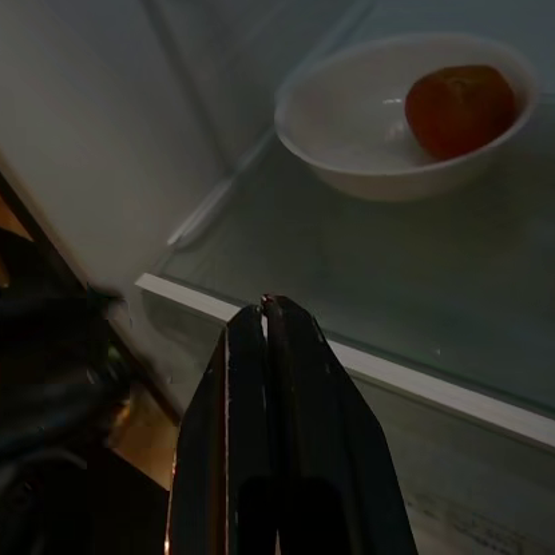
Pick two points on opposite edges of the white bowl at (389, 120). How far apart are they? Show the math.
True span: about 14.4 cm
Opposite edges: (283, 141), (538, 92)
Apparent span = sqrt((538 - 283)^2 + (141 - 92)^2) = 260 px
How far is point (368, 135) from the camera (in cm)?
37.4
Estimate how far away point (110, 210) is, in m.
0.345
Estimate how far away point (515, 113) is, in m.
0.298
